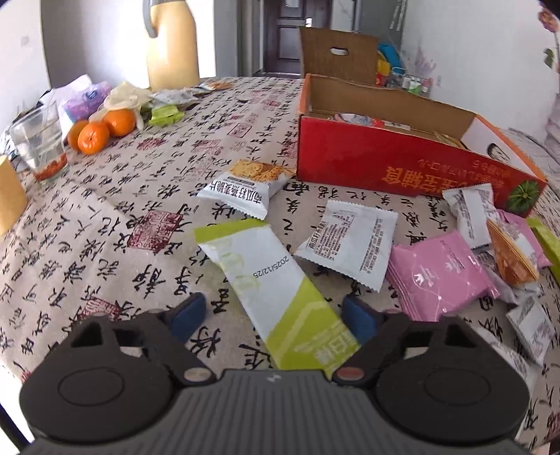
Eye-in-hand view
Query: is the camera less than 350 mm away from the yellow thermos jug at pixel [172, 46]
Result: No.
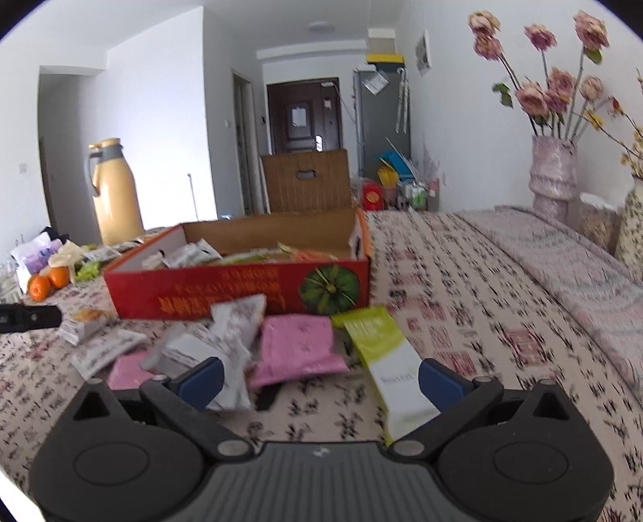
Query: is the camera less than 300 mm away from the green packet at pixel [386, 361]
Result: Yes.
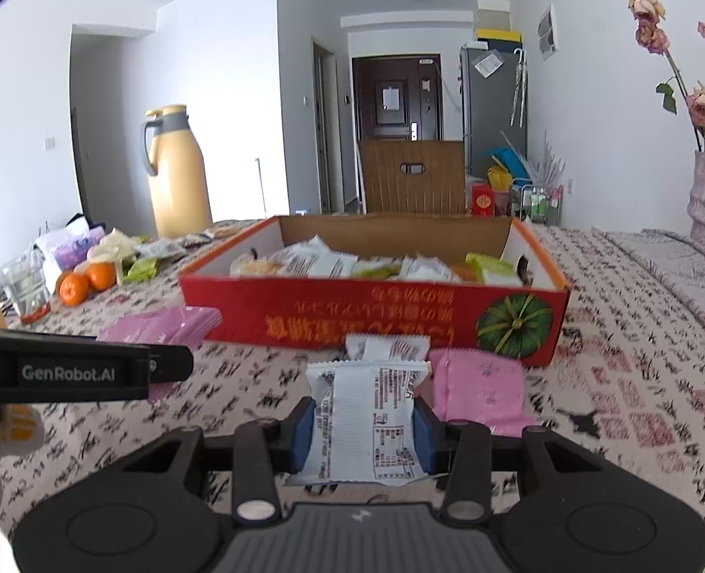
Query: is the camera less than 2000 mm away from the spot at [311, 205]
Result: No.
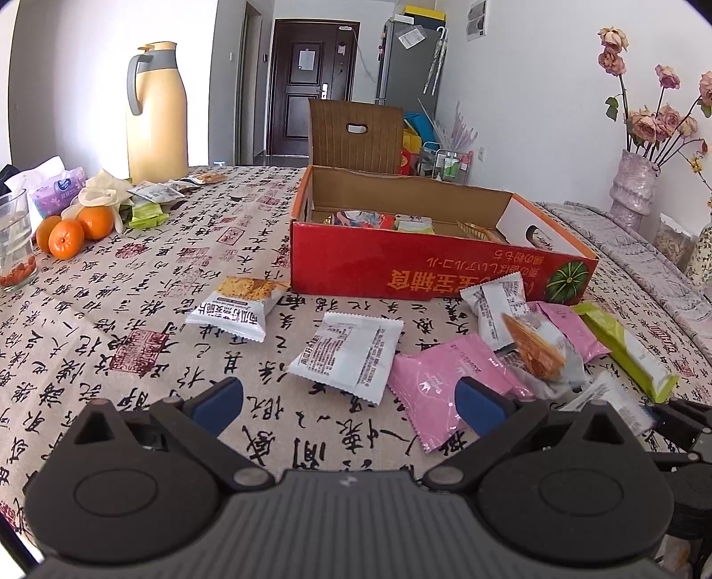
Query: is the camera less than 150 mm away from the red cardboard box at pixel [427, 267]
Result: No.
